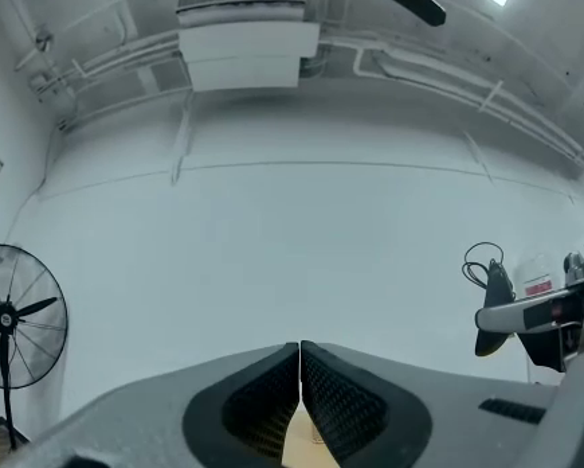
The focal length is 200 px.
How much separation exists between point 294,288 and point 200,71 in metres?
1.652

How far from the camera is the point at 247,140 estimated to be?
1384 mm

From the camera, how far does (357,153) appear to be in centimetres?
136.5

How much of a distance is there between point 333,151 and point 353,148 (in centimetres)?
16.4

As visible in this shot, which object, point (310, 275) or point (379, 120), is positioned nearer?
point (310, 275)

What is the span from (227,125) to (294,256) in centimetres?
118.2

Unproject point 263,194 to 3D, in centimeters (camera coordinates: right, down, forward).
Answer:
(-16.3, -23.2, 116.6)

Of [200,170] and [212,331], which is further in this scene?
[200,170]

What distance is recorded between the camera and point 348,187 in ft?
4.007

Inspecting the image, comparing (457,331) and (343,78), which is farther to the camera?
(343,78)

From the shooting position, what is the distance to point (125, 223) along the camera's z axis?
1041 mm

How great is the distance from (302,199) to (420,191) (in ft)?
2.742

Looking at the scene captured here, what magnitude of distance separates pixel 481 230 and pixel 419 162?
69.2cm

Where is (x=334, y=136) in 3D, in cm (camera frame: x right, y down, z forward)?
(32.2, -73.5, 143.6)

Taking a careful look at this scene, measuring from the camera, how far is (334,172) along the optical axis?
126.8 centimetres

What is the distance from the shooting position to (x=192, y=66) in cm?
117.1

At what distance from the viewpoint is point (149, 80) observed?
138.8 cm

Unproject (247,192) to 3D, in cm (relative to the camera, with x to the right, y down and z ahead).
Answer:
(-25.9, -24.1, 116.5)

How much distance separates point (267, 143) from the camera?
4.511ft

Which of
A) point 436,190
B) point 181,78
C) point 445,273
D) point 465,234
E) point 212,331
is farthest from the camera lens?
point 181,78

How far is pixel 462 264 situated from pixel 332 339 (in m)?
0.947

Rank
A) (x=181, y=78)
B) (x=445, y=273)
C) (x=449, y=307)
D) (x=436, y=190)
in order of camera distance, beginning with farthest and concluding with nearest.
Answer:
(x=181, y=78) > (x=436, y=190) > (x=445, y=273) > (x=449, y=307)

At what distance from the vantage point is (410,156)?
140.6 centimetres
